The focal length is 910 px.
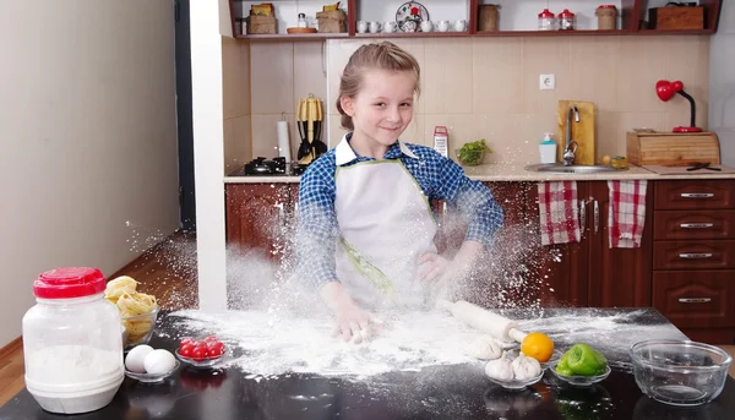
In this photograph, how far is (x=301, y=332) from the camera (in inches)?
73.4

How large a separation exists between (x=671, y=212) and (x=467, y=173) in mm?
958

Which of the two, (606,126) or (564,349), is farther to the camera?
(606,126)

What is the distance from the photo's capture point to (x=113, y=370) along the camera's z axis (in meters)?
1.49

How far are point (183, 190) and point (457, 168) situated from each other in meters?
5.46

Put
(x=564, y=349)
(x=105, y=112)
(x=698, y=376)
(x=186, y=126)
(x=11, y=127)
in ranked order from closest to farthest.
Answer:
1. (x=698, y=376)
2. (x=564, y=349)
3. (x=11, y=127)
4. (x=105, y=112)
5. (x=186, y=126)

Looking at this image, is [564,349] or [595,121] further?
[595,121]

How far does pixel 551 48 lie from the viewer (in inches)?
185

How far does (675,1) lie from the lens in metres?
4.64

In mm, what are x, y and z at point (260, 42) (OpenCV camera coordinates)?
(-561, -878, 4789)

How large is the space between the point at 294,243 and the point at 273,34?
1.06 meters

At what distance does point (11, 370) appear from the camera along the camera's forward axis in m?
3.93

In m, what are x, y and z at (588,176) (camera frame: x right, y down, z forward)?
(1.02, -0.15, 4.21)

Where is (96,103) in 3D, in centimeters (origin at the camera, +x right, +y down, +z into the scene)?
(-165, -65, 557)

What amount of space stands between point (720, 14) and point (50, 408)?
3.99 meters

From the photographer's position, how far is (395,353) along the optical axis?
67.6 inches

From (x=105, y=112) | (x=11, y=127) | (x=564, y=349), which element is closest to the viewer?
(x=564, y=349)

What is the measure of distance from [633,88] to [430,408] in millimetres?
3632

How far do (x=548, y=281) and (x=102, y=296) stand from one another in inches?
122

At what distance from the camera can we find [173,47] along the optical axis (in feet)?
24.4

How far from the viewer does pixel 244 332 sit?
1.89 m

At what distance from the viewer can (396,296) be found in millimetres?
2271

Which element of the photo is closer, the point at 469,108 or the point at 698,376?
the point at 698,376
